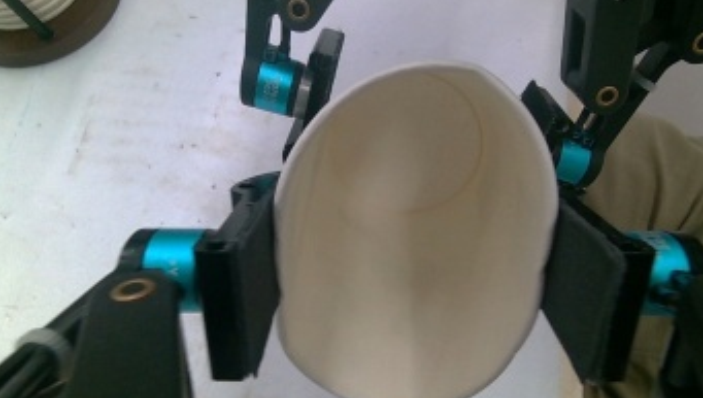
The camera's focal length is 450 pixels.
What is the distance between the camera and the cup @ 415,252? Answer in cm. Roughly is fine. 12 cm
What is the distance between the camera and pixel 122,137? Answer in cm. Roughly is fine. 25 cm
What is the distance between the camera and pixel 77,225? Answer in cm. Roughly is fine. 23 cm
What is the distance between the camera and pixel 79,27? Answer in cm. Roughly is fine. 26 cm
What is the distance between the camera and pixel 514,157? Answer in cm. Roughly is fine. 10 cm
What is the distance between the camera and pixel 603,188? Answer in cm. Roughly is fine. 31 cm
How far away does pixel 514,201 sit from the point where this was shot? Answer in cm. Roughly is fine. 10 cm
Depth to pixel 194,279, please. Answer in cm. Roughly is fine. 8 cm
